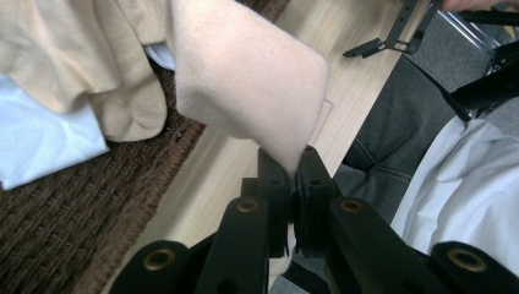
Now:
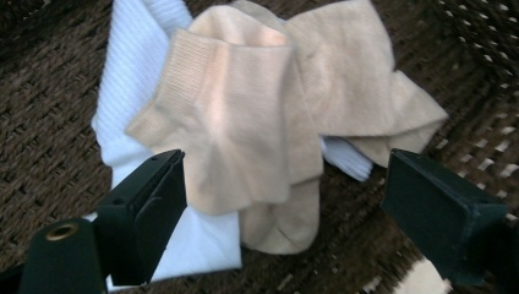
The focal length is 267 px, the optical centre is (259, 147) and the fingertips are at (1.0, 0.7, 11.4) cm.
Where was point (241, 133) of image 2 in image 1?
[61, 40]
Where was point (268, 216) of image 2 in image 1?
[124, 113]
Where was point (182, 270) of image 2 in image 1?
[64, 163]
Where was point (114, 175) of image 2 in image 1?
out of view
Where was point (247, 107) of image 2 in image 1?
[57, 21]
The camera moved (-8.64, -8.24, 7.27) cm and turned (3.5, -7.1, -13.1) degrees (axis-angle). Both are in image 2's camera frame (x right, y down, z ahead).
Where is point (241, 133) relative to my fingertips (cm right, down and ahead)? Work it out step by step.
Same point in image 1: (61, 40)
Lens distortion: small
Corrected for the turn = (61, 40) rotated by (-3.5, 7.1, 13.1) degrees = (136, 31)
Shift in x = 136 - 241 = -105 px
Pixels from centre = 136 - 259 = -123 px
Depth = (focal length * move right - pixels from centre * move ahead) / shift = (267 * (-8.64) - (-123) * 7.27) / (-105) = (-2306.88 - (-894.21)) / (-105) = -1412.67 / (-105) = 13.5 cm
Right of the camera = (x - centre x) * depth / focal length = (241 - 259) * 13.5 / 267 = -0.9 cm
Down from the camera = (y - centre y) * depth / focal length = (133 - 147) * 13.5 / 267 = -0.7 cm
Offset = (right, down, depth) - fingertips = (-0.9, -0.7, 13.5) - (1.0, 0.7, 11.4) = (-1.9, -1.4, 2.1) cm
Would closing now pinch that exact spot? no
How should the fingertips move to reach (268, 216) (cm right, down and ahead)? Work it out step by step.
Same point in image 1: (124, 113)
Lens distortion: small
Corrected for the turn = (124, 113) rotated by (-3.5, 7.1, 13.1) degrees = (173, 106)
Shift in y = 106 - 216 = -110 px
Pixels from centre = 106 - 147 = -41 px
Depth = (focal length * move down - pixels from centre * move ahead) / shift = (267 * (-8.24) - (-41) * 7.27) / (-110) = (-2200.08 - (-298.07)) / (-110) = -1902.01 / (-110) = 17.3 cm
Right of the camera = (x - centre x) * depth / focal length = (268 - 259) * 17.3 / 267 = 0.6 cm
Down from the camera = (y - centre y) * depth / focal length = (216 - 147) * 17.3 / 267 = 4.5 cm
Offset = (right, down, depth) - fingertips = (0.6, 4.5, 17.3) - (1.0, 0.7, 11.4) = (-0.4, 3.8, 5.9) cm
Would closing now pinch that exact spot? no
